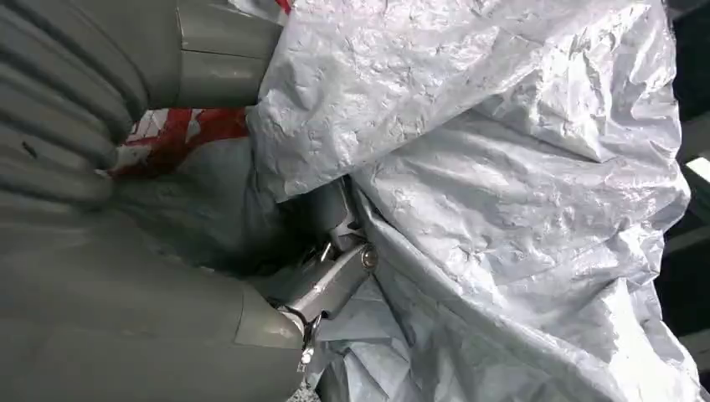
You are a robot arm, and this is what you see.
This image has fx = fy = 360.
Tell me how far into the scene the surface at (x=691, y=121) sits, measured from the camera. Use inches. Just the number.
12.7
